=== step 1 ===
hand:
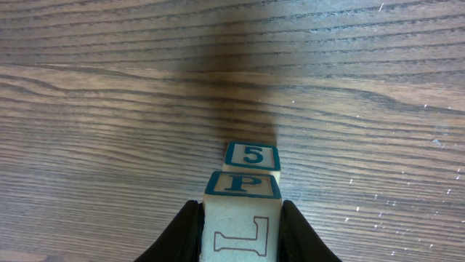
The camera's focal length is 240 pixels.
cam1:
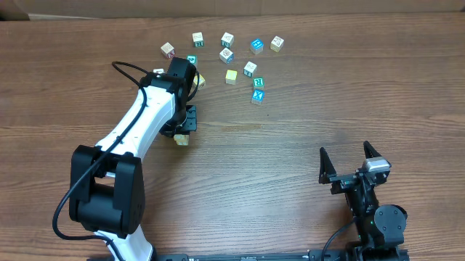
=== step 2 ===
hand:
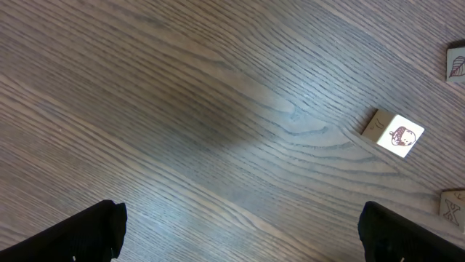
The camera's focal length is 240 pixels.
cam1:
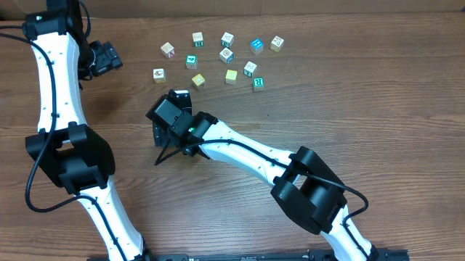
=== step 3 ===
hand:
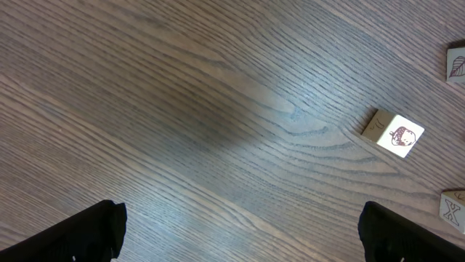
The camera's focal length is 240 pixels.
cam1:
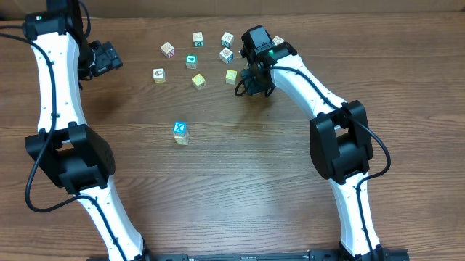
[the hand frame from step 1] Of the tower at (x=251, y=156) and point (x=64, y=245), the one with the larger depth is point (x=64, y=245).
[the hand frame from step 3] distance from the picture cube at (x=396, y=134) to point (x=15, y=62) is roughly 36.1 cm
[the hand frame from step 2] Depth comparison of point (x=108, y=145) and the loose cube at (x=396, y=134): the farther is point (x=108, y=145).
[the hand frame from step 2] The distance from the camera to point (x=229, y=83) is 22.8 cm.
